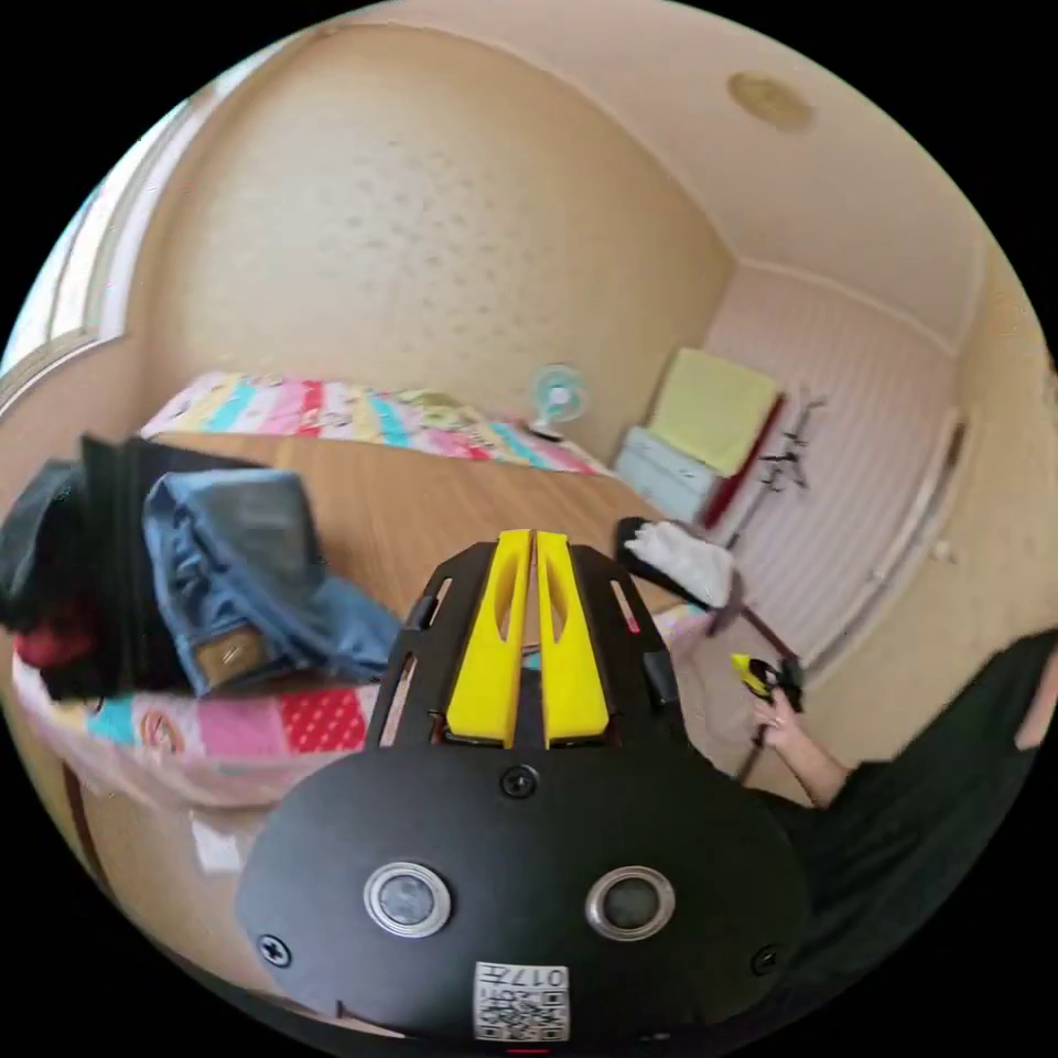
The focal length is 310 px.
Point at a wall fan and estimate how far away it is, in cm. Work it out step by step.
Position in the image: (560, 395)
Endpoints: (533, 400), (585, 406)
Size in pixels = √((585 − 533)² + (406 − 400)²) = 52 px
Real size ≈ 35.9 cm
Distance from the camera = focal length × real size / size in pixels = 310 × 35.9 / 52 = 214.0 cm
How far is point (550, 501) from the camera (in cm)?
129.8
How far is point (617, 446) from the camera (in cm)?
311.4
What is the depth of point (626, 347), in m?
2.374
